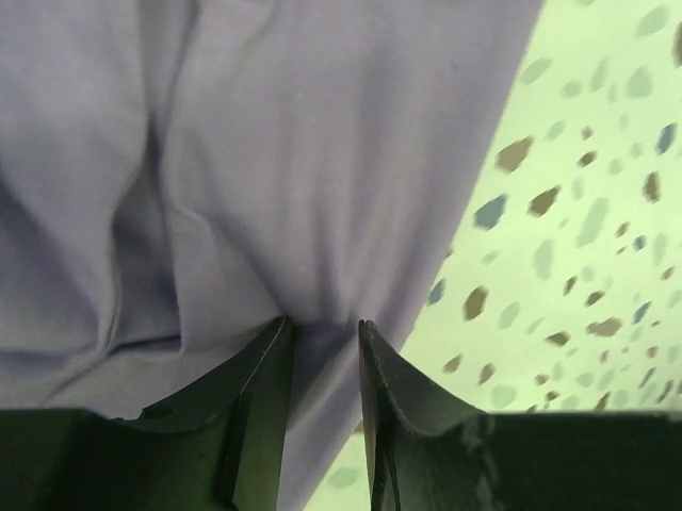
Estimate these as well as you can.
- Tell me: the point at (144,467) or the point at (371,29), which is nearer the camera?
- the point at (144,467)
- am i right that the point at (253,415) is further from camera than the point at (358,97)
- no
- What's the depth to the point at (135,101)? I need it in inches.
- 4.5 in
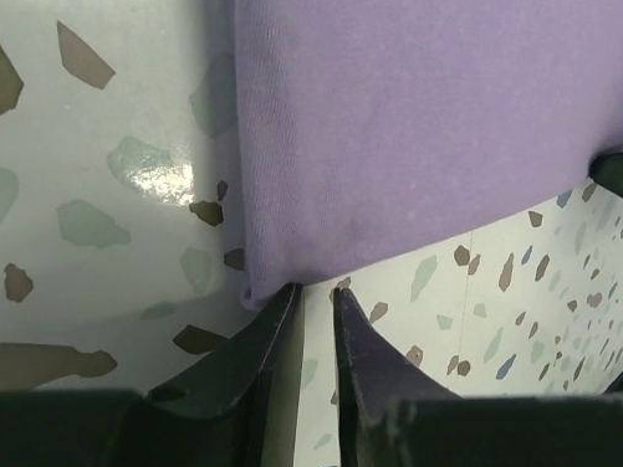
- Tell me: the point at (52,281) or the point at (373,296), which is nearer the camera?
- the point at (52,281)
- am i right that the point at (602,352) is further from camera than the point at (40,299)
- yes
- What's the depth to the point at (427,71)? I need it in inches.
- 5.9 in
